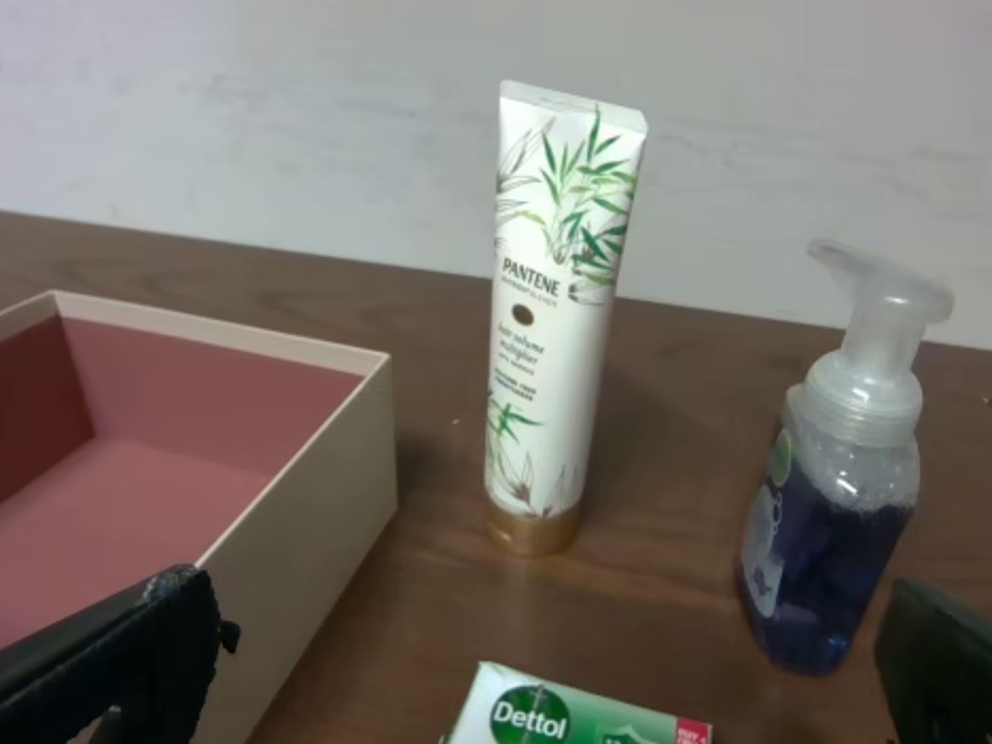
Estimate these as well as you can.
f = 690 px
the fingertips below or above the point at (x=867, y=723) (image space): above
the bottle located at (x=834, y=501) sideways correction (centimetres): right by 11
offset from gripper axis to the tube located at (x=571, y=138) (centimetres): right by 1 / up by 5
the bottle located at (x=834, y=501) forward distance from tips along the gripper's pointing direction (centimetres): 14
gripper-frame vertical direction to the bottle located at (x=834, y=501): down
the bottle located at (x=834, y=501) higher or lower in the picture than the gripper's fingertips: higher
